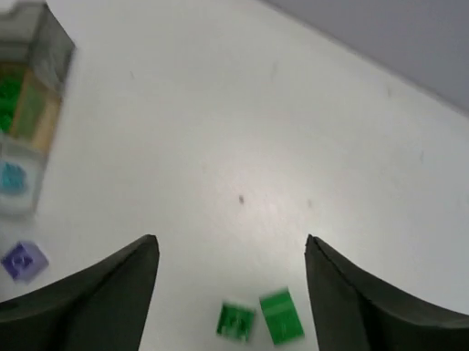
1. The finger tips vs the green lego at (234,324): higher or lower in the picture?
higher
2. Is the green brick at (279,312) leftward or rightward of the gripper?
right
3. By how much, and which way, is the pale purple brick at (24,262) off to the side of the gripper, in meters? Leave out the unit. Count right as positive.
-0.234
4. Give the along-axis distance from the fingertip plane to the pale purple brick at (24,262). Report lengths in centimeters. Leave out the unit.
10.9
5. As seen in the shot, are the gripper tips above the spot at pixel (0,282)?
yes
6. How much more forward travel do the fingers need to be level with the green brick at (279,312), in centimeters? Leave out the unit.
5.7
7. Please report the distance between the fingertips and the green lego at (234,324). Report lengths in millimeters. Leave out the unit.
225
